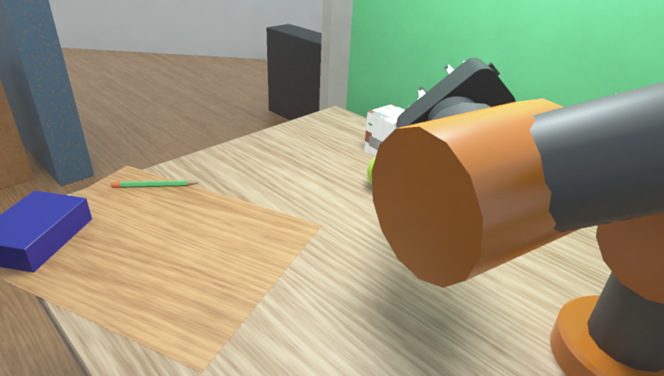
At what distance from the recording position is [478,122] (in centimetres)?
25.5

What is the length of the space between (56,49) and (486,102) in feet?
5.645

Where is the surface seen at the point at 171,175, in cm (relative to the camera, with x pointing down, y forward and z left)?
(-1.9, 72.9, 25.6)

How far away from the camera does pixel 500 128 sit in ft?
0.817

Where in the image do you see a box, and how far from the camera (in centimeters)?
(39,228), 54.2 centimeters

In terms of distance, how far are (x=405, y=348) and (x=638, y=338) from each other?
8.05 inches

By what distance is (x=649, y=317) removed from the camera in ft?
1.257

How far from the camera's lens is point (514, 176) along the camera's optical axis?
235mm

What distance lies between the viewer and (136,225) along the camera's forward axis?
613mm

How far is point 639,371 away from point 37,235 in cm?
63.9

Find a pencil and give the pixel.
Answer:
(152, 184)

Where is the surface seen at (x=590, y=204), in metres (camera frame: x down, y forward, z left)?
(0.009, 0.245, -0.139)

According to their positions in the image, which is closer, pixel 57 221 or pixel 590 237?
pixel 57 221

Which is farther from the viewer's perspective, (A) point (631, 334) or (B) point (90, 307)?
(B) point (90, 307)

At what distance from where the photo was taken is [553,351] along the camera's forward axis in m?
0.459

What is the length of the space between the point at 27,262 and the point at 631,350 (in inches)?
24.61

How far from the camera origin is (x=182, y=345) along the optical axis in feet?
1.480

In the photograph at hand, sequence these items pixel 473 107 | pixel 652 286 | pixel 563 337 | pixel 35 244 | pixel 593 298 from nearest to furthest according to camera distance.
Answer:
1. pixel 473 107
2. pixel 652 286
3. pixel 563 337
4. pixel 593 298
5. pixel 35 244

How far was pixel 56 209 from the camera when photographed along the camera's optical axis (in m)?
0.576
